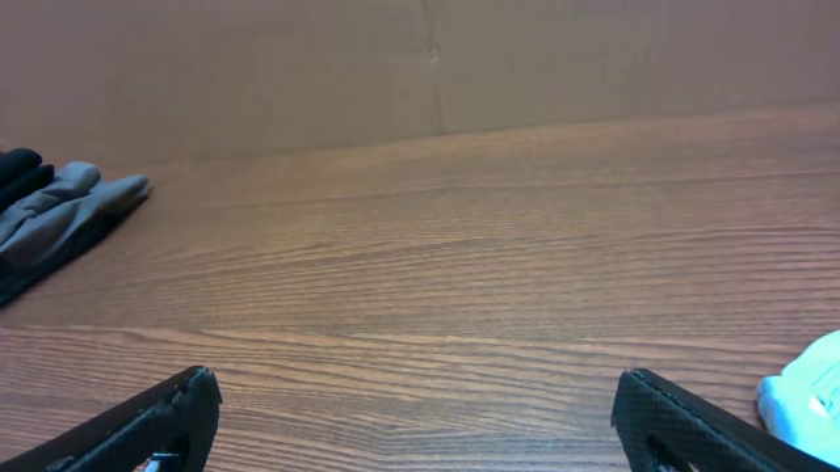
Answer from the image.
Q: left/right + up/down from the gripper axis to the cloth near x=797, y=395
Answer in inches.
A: Move the gripper 7.6 inches to the right and 3.6 inches down.
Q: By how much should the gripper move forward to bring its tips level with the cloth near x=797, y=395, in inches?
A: About 3.6 inches along the axis.
